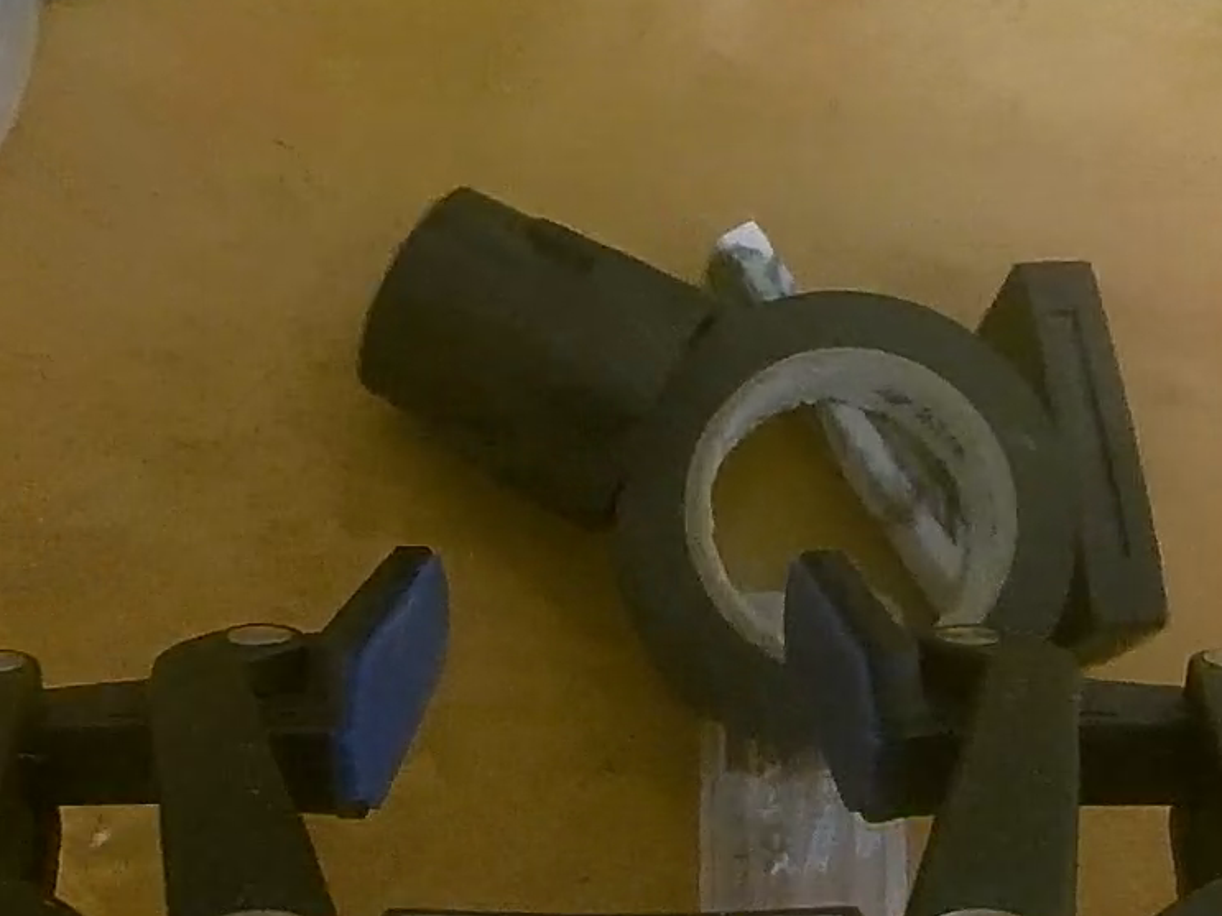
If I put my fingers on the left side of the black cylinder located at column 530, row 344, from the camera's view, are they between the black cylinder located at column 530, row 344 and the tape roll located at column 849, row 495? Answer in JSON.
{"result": "no"}
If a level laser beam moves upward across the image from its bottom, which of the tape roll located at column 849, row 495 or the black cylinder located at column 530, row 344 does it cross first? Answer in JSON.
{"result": "the tape roll"}
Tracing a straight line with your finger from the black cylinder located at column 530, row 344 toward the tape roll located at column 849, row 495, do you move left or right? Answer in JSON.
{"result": "right"}
